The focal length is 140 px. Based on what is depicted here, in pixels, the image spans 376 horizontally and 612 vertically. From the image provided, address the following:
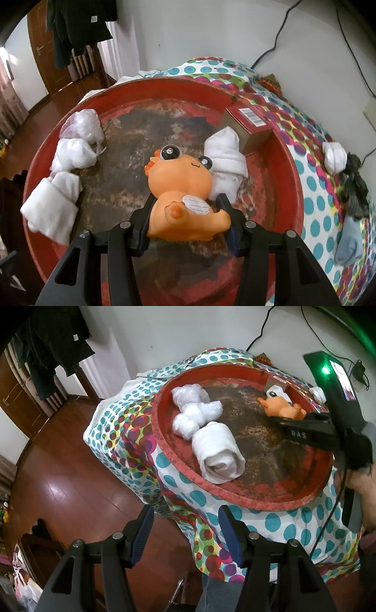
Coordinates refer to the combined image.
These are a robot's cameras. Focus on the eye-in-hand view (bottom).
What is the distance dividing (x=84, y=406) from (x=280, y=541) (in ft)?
6.648

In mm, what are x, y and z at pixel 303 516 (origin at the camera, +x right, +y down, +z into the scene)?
(166, 67, 145)

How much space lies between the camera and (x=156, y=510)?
55.0 cm

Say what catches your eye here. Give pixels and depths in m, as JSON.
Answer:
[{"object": "orange toy dinosaur", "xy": [282, 408], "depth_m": 0.173}, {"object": "rolled white towel", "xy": [217, 455], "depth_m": 0.137}, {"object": "dotted cloth", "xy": [277, 522], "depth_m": 0.146}, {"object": "round red tray", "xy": [164, 447], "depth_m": 0.163}]

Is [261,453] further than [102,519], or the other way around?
[102,519]

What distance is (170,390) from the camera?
0.232 m

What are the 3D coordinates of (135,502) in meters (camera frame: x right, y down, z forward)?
(-0.286, 0.198, 0.776)

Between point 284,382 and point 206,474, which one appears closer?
point 206,474

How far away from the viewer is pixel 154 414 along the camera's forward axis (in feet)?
0.631

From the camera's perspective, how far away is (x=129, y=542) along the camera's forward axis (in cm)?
6.8

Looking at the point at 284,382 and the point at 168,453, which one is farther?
the point at 284,382

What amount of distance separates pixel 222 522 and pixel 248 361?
0.445 meters

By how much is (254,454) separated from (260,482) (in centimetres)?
4.3

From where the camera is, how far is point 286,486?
167mm

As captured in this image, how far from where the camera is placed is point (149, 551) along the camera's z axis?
0.653 m

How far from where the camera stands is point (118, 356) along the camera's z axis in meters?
0.621

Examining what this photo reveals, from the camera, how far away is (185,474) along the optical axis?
0.481 ft

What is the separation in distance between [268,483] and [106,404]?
0.599 meters
